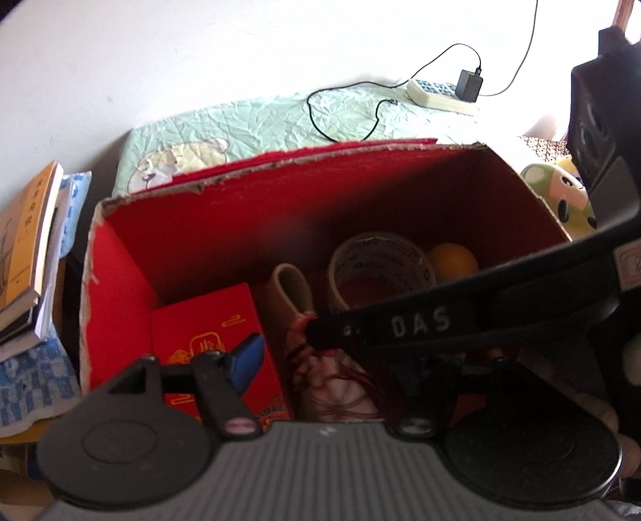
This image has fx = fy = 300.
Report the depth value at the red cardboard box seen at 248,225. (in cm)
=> 19.9 cm from the camera.
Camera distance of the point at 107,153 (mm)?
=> About 424 mm.
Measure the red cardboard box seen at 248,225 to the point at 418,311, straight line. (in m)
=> Looks like 0.148 m.
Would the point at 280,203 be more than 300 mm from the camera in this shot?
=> no
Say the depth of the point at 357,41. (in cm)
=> Looks like 47.0 cm.
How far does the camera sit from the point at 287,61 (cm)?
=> Looks like 45.7 cm.
